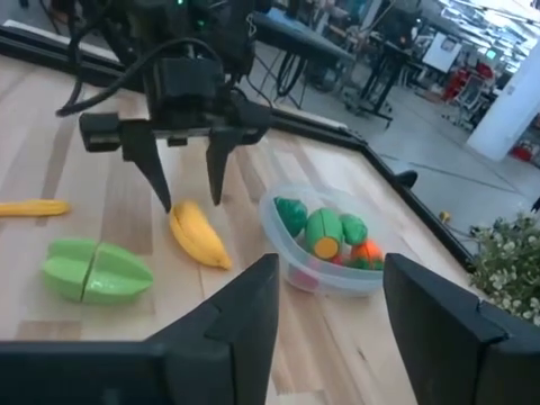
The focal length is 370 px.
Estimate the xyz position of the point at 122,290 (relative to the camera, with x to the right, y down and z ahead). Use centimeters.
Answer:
(-11.0, 6.6, 28.3)

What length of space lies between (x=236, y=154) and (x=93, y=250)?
0.35 meters

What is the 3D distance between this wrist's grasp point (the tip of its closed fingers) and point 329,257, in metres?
0.32

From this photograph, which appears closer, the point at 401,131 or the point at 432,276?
the point at 432,276

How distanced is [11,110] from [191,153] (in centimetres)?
21.7

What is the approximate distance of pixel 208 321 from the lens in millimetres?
66

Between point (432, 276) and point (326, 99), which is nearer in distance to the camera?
point (432, 276)

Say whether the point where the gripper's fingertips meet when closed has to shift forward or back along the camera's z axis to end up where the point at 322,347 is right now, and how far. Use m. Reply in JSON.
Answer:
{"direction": "forward", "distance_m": 0.231}

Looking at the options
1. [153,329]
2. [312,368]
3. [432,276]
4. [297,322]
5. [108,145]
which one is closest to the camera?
[432,276]

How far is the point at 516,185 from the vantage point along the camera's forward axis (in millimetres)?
4383

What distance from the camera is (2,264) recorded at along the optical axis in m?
0.29

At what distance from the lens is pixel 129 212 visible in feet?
1.30

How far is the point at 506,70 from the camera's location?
14.648ft

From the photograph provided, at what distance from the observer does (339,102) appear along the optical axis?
15.278 ft

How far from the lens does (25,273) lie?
0.29m

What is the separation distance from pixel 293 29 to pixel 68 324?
120.2 centimetres

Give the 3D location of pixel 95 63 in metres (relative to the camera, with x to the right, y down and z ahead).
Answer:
(-0.291, -0.233, 0.637)

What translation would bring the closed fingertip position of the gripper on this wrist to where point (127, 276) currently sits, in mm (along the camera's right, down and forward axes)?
(-128, 38, 183)

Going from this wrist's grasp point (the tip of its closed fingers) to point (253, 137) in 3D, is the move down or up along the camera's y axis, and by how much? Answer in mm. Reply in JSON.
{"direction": "up", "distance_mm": 93}

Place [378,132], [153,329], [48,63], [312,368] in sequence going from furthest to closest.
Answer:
1. [378,132]
2. [48,63]
3. [312,368]
4. [153,329]

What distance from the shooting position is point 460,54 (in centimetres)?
461.9

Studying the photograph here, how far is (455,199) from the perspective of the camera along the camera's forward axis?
10.762 feet

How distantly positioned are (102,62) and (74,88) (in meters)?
0.10

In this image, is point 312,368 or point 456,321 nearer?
point 456,321

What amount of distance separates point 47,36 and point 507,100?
14.974 feet

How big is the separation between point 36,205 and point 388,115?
195.90 inches

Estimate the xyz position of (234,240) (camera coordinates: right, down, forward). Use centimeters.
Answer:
(-3.9, 4.3, 42.2)
